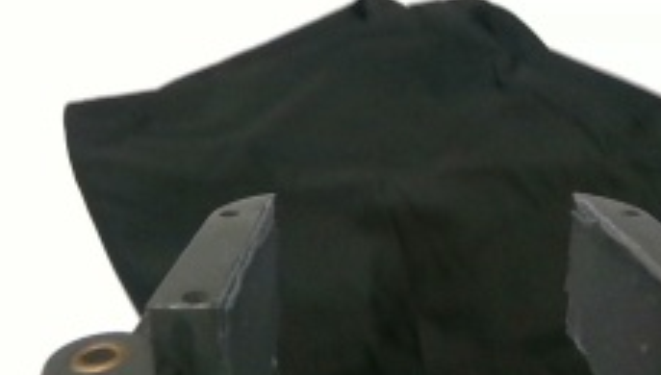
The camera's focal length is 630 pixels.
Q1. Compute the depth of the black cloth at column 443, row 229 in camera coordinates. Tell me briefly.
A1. Somewhere near 19.4 cm.

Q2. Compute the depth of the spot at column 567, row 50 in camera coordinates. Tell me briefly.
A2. Somewhere near 24.5 cm.

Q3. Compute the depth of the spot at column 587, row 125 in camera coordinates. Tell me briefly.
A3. Somewhere near 21.9 cm.

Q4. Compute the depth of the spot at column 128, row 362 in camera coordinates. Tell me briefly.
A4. Somewhere near 6.7 cm.

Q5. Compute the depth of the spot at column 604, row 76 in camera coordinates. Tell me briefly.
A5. Somewhere near 23.1 cm.

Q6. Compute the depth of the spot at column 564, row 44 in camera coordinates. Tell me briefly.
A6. Somewhere near 24.7 cm.

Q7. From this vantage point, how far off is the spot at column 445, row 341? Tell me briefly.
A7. 17.5 cm from the camera.

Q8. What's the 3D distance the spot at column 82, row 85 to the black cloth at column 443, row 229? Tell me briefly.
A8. approx 14.3 cm

